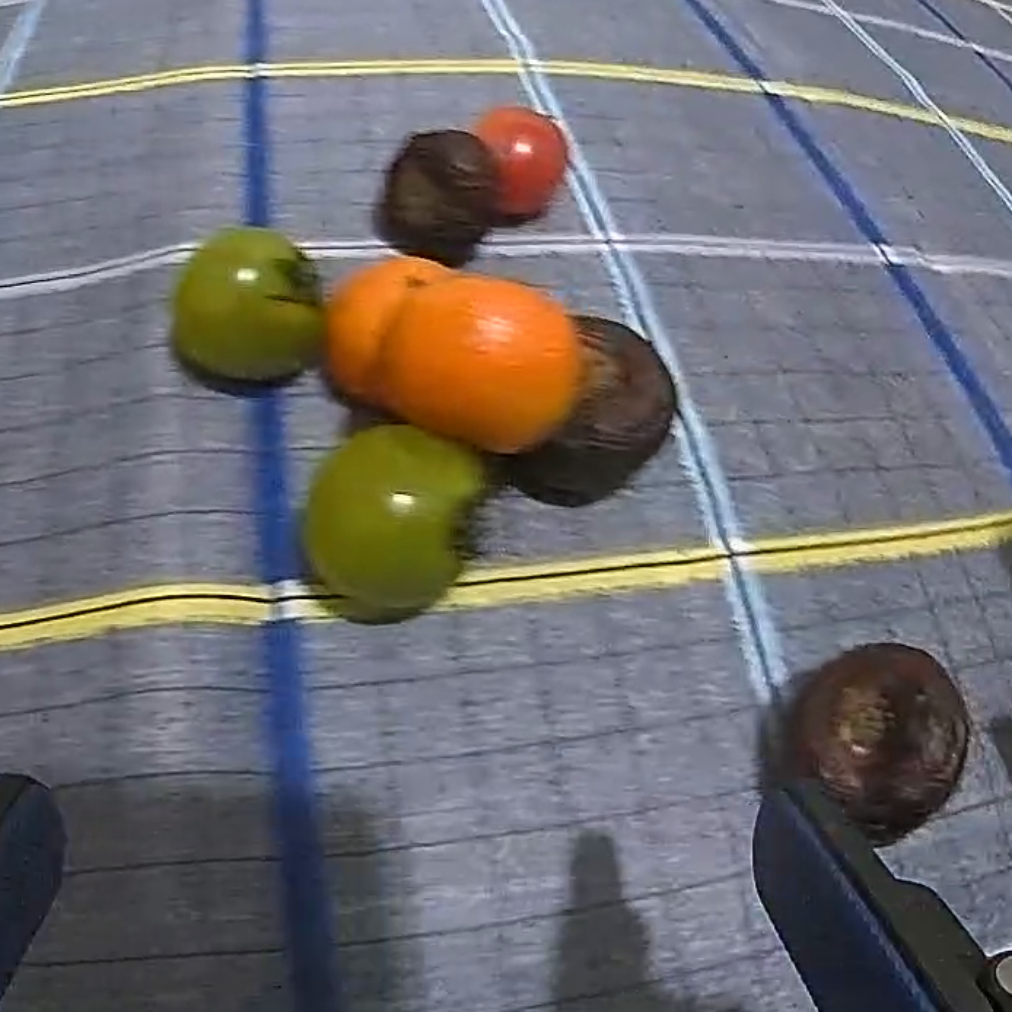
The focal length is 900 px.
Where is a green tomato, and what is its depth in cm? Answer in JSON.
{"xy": [242, 292], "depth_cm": 19.2}
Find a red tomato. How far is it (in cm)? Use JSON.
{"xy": [527, 140], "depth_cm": 23.7}
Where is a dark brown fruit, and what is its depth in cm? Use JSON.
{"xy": [438, 206], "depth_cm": 22.8}
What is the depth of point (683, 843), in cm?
16.2
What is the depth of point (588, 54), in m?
0.321
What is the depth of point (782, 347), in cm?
23.7
